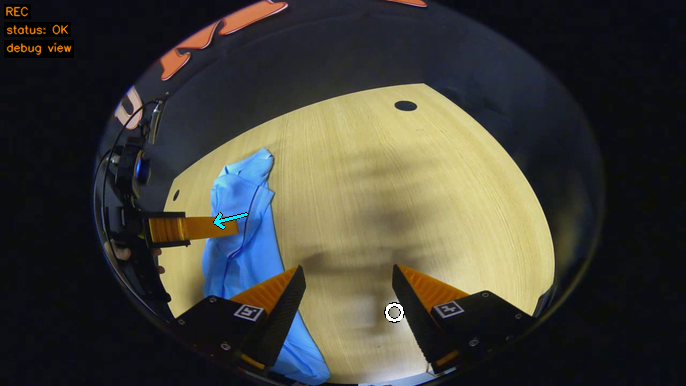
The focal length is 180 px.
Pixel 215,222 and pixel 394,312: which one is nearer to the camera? Pixel 394,312.
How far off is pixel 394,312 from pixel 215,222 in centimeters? 28.6 cm.
